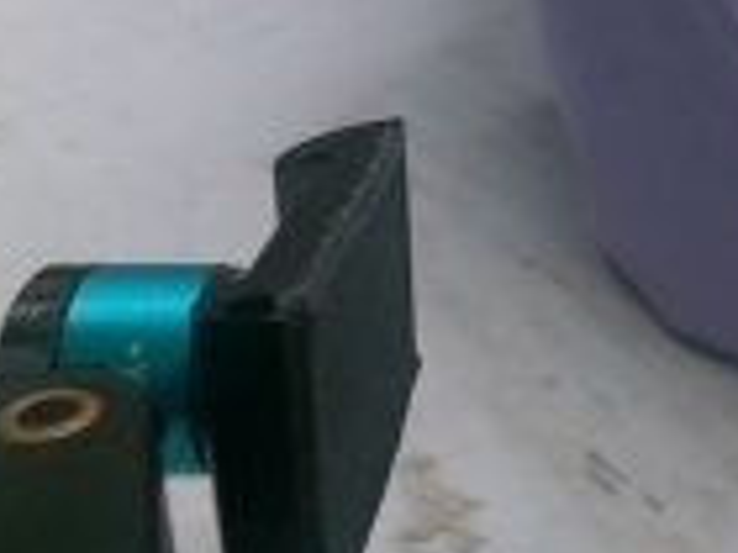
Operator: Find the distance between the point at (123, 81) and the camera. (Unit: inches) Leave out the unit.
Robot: 10.3
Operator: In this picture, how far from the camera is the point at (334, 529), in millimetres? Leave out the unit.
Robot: 85
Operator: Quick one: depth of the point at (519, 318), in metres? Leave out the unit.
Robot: 0.222
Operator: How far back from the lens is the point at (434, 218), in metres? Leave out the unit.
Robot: 0.240
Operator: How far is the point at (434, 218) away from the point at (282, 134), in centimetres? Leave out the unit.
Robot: 4.0
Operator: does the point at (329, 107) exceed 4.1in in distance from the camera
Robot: Yep
